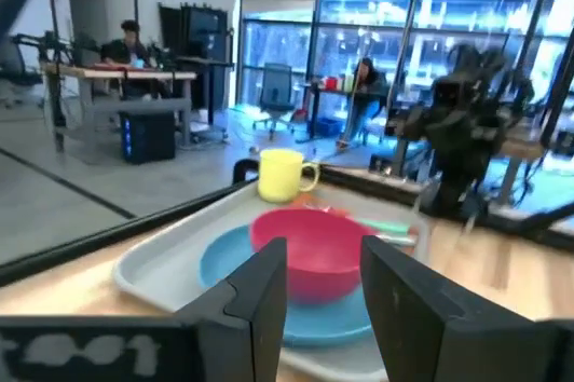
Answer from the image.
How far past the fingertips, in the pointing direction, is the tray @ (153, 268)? Looking down the gripper's axis, the fingertips are behind the tray @ (153, 268) by 297 mm.
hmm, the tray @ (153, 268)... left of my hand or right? Relative to the end effector, the tray @ (153, 268) falls on the left.
